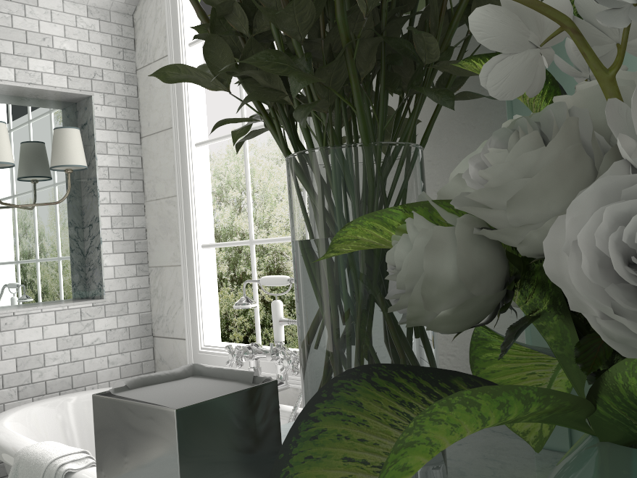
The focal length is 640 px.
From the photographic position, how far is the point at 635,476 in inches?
13.7

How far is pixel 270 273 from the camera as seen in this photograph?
34.6 feet

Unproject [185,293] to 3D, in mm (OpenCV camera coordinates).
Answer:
(-687, 283, 3316)

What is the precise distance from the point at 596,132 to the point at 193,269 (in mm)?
3015

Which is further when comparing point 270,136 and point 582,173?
point 270,136

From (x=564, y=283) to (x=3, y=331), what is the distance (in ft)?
10.4

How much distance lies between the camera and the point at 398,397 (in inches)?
14.9

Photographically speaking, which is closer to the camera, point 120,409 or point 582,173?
point 582,173

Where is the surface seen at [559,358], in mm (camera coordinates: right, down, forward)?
(151, 75, 408)

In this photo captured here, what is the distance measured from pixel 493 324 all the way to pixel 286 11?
1.49ft

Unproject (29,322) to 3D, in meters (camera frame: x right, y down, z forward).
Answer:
(-1.40, 0.41, 3.08)

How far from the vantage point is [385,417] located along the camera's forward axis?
1.20ft

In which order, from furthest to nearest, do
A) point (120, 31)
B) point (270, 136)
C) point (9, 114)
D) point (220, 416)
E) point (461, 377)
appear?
point (270, 136) → point (120, 31) → point (9, 114) → point (220, 416) → point (461, 377)

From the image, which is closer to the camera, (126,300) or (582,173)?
(582,173)

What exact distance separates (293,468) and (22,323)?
306cm

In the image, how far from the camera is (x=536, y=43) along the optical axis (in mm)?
328

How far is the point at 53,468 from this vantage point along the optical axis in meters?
1.86

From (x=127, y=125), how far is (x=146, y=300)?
974 millimetres

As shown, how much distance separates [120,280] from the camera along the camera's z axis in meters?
3.44

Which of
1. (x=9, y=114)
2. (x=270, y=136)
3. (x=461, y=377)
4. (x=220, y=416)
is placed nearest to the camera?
(x=461, y=377)

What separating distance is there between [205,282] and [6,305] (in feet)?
3.28

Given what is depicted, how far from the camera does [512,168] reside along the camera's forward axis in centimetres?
33

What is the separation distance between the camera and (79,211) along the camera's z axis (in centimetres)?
349
